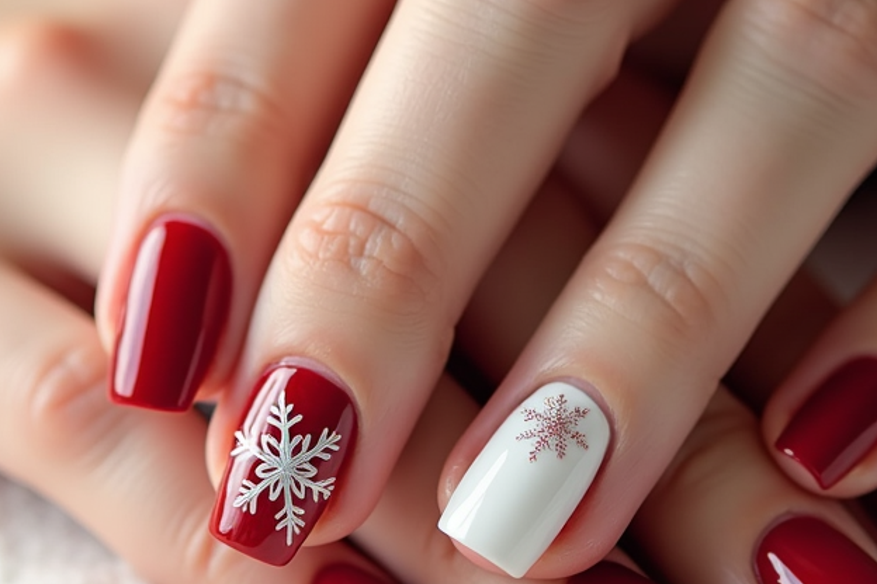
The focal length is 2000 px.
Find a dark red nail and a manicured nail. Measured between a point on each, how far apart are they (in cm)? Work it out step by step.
Dark red nail: pixel (284, 463), depth ≈ 16.5 cm
Manicured nail: pixel (529, 478), depth ≈ 16.4 cm
Offset across the image ≈ 2.0 cm
Depth offset = 16.5 - 16.4 = 0.1 cm
Distance = √(offset across the image² + depth offset²) = √(2.0² + 0.1²) = 2.0 cm
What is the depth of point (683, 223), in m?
0.173
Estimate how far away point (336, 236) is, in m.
0.169
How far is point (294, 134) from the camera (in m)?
0.182
